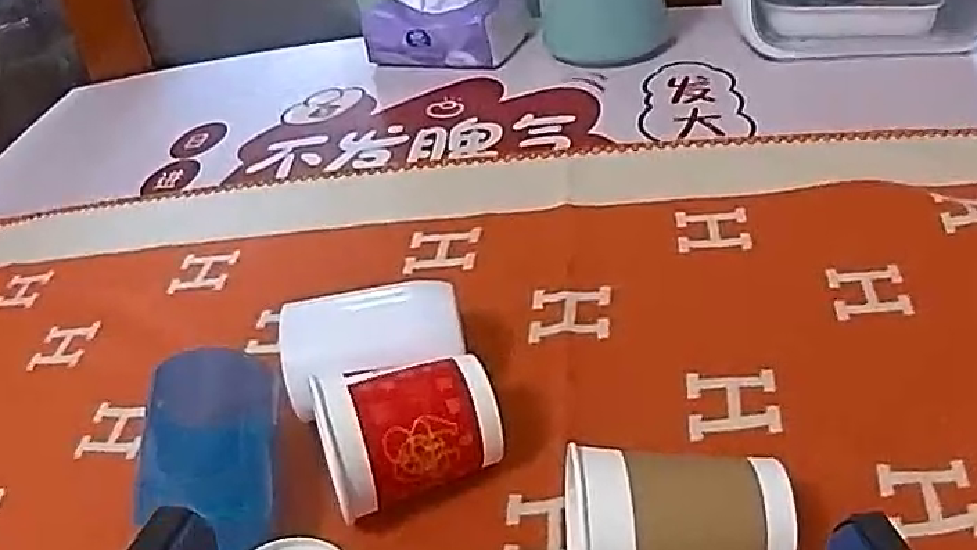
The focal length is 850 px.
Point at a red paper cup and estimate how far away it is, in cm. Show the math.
Location: (417, 428)
Edge pixels: (325, 452), (496, 406)
Span in pixels = √((496 − 325)² + (452 − 406)²) = 177 px
Physical span ≈ 8.0 cm
Distance from the camera = focal length × physical span / span in pixels = 850 × 8.0 / 177 = 38.4 cm
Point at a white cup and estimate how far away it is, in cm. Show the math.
Location: (402, 322)
Edge pixels: (281, 365), (460, 325)
Span in pixels = √((460 − 281)² + (365 − 325)²) = 183 px
Physical span ≈ 9.4 cm
Distance from the camera = focal length × physical span / span in pixels = 850 × 9.4 / 183 = 43.7 cm
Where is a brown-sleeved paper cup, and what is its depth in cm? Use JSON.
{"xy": [664, 535], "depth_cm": 30.5}
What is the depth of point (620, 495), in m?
0.31
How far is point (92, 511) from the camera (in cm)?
42.2
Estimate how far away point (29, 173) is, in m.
0.78
